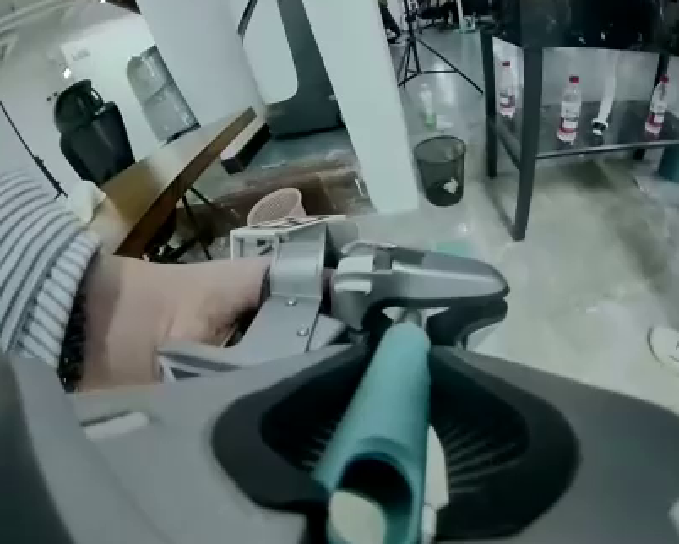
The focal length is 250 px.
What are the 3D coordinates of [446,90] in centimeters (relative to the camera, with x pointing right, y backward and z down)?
(58.2, -112.7, -103.4)

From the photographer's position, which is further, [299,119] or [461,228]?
[299,119]

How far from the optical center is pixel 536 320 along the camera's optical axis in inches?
27.37

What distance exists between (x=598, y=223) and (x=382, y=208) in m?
1.027

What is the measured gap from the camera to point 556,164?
96.8 cm

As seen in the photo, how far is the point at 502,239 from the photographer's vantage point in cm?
90.4

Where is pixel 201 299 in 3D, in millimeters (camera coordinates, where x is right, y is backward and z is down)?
(-74, -138, 17)

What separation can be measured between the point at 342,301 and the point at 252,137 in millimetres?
1661

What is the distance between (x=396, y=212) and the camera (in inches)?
48.53

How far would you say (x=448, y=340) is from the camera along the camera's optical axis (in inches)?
6.05

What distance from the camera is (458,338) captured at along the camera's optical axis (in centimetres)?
15.3

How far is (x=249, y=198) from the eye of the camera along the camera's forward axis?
1.358 meters

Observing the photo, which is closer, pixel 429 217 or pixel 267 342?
pixel 267 342

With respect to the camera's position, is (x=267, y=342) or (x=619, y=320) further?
(x=619, y=320)

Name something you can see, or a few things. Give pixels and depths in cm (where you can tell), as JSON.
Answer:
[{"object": "black bin", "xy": [439, 168], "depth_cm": 96.3}, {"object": "black table", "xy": [617, 29]}]

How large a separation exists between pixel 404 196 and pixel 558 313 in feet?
2.711

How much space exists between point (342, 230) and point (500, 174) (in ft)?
4.296

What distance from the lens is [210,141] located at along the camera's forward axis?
1.425ft
